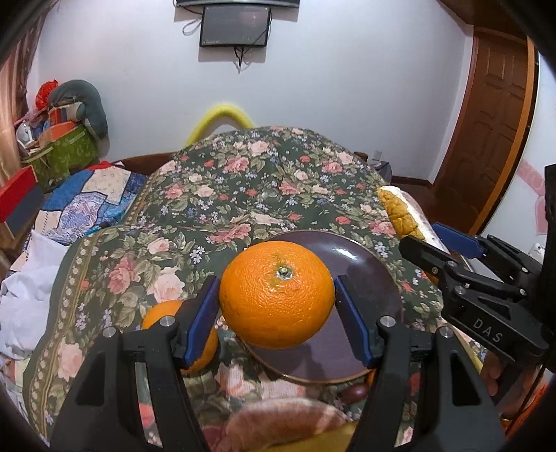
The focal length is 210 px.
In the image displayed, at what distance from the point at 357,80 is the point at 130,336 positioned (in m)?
1.657

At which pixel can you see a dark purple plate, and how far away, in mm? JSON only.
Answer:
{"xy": [368, 274], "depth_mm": 245}

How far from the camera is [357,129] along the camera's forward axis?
1451 mm

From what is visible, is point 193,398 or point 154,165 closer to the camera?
point 193,398

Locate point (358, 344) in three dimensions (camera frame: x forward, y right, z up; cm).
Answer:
(7.0, 3.2, -4.7)

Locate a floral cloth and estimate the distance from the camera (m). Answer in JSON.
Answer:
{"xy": [243, 187], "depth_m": 0.454}

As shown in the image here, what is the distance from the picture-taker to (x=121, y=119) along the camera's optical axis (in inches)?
40.57

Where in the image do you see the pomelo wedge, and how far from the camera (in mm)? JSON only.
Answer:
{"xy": [400, 212], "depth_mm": 149}

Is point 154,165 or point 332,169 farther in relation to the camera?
point 154,165

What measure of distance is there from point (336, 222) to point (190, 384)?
302 millimetres

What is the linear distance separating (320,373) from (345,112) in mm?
1588

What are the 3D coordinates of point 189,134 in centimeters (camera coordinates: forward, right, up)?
(125.3, -59.5, 60.2)

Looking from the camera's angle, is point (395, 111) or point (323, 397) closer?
point (323, 397)

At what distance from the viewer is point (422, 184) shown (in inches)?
76.10

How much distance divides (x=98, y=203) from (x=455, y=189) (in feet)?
8.468

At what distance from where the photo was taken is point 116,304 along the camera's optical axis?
17.5 cm

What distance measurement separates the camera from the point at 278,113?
4.232 feet

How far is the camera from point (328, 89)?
1.217m

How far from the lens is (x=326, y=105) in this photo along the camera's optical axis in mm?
1299

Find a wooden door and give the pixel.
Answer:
[486, 131]

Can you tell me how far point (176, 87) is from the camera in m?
1.022

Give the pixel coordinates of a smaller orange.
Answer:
(163, 313)
